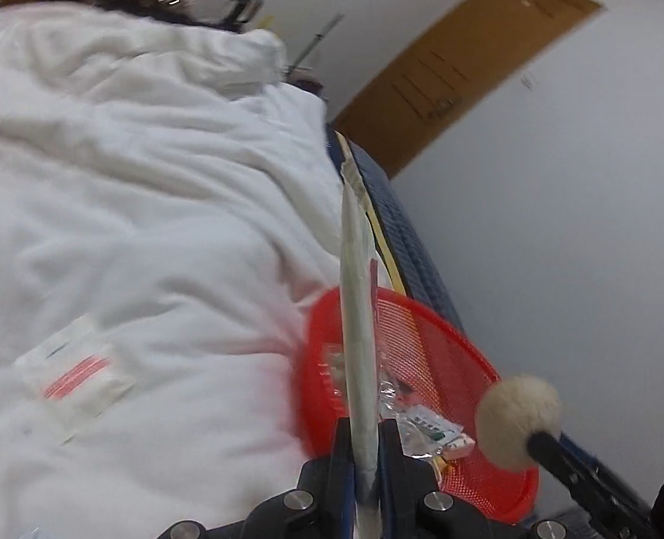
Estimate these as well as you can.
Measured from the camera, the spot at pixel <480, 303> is 1.45 metres away.
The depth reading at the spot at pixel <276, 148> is 0.62 metres.
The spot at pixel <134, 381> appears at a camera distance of 0.24 metres.
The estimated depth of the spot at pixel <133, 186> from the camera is 0.35 metres.
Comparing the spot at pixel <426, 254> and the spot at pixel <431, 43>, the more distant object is the spot at pixel <431, 43>.
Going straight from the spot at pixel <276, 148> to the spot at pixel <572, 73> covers 1.63 metres.
